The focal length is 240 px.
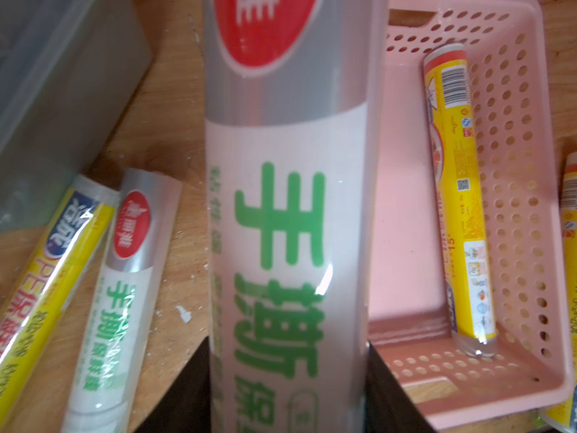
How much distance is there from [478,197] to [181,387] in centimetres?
30.1

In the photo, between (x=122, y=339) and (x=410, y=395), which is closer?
(x=122, y=339)

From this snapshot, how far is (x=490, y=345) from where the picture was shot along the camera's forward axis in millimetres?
255

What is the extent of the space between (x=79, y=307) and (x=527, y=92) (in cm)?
46.7

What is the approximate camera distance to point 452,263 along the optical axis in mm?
267

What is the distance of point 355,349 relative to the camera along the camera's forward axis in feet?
0.205

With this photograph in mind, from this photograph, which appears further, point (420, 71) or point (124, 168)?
point (420, 71)

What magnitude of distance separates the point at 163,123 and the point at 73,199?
10.4 centimetres

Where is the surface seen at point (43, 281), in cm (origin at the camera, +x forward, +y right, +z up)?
(19.0, -19.9, -5.0)

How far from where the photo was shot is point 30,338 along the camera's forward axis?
19.1 centimetres

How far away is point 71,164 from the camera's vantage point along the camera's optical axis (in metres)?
0.196

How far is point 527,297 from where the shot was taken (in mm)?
248

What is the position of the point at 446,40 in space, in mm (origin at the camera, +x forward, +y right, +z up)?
(246, 158, 166)

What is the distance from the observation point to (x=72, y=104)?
0.164 meters

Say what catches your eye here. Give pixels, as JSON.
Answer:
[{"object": "white-and-green plastic wrap roll", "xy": [284, 224]}]

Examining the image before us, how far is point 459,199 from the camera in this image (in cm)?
25.7

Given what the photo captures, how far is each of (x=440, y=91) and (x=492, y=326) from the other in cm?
23.2

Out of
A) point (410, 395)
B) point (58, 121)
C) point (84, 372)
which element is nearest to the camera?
point (58, 121)
